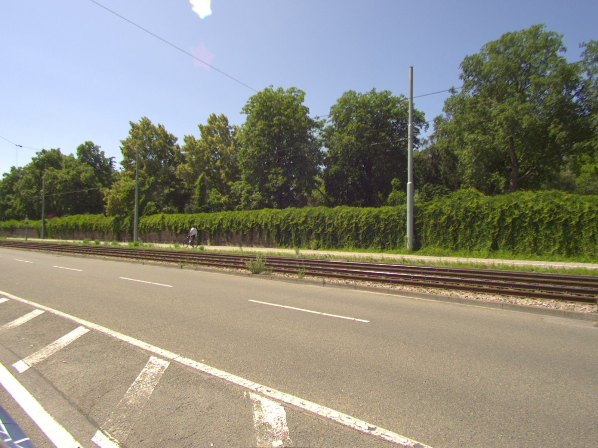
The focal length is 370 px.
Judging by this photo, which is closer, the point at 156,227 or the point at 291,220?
the point at 291,220

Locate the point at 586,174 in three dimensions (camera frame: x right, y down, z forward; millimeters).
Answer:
(25625, -4309, 34053)

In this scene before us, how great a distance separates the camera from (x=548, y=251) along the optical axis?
57.1ft

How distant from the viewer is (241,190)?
108 feet

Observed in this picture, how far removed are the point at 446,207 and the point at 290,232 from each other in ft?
36.9

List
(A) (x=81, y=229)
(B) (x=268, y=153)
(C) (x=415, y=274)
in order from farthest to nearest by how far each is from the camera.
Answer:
(A) (x=81, y=229) → (B) (x=268, y=153) → (C) (x=415, y=274)

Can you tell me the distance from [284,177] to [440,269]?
61.4ft

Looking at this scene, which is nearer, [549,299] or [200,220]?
[549,299]

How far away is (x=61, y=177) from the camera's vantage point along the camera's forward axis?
60.8m

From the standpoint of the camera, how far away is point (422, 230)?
2111 centimetres

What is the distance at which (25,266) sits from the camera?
16.3 meters

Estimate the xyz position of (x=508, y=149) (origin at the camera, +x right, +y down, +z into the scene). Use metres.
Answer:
(15.21, -5.27, 27.65)

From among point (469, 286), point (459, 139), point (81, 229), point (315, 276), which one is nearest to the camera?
point (469, 286)

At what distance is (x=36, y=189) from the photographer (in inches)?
2727

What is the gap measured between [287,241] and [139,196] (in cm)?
2330

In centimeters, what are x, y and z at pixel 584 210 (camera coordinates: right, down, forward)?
(1244, -59, 1668)

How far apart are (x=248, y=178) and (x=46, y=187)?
47.7m

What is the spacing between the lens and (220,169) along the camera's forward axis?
45.1 metres

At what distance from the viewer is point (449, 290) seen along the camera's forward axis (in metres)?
9.77

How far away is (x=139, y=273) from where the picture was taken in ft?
44.7

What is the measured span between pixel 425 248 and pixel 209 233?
19515 millimetres

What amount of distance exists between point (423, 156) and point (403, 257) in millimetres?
24343

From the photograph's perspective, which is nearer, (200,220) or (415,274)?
(415,274)
